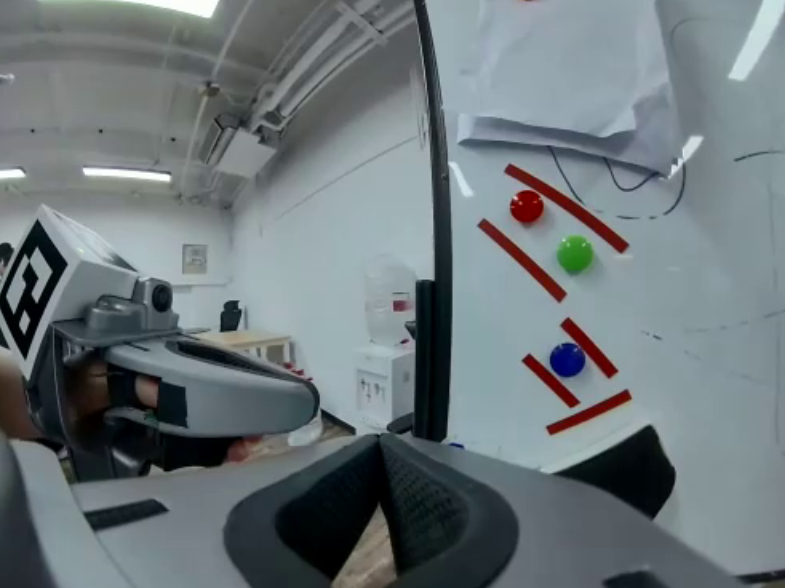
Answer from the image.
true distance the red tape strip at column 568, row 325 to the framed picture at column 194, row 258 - 504.8 centimeters
